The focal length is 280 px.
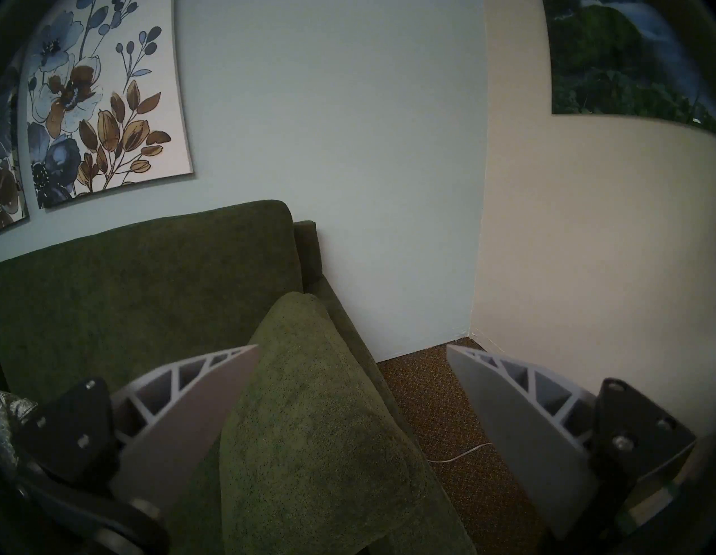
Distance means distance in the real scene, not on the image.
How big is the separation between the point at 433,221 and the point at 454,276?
0.336 m

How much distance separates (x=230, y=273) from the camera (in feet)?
2.096

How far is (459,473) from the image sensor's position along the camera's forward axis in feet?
2.996

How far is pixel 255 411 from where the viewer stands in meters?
0.356

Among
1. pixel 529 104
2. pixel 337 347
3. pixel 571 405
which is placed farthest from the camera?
pixel 529 104

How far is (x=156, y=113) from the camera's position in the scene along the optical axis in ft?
2.426

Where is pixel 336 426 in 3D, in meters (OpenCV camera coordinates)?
(-0.022, 0.158, 0.282)

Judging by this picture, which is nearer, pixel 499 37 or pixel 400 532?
pixel 400 532

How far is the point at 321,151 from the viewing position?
975mm

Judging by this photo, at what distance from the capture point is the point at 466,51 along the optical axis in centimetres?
97.3

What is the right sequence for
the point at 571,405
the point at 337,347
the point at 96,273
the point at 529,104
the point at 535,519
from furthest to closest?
the point at 529,104 > the point at 535,519 > the point at 96,273 > the point at 337,347 > the point at 571,405

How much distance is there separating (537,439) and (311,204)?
1.053 meters

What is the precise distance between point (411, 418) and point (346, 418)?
1.014 meters

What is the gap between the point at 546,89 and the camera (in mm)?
811

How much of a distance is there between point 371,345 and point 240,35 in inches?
55.03

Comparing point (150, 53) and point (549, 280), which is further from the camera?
point (549, 280)

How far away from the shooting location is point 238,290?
64.1cm

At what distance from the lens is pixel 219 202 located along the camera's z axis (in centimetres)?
93.7

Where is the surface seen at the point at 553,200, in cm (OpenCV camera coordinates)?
(71.4, -27.9, 92.1)

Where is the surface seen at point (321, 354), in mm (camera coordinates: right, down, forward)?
(-53, 112, 394)

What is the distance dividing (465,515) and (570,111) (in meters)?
1.373

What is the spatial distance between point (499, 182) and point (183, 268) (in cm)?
123.0
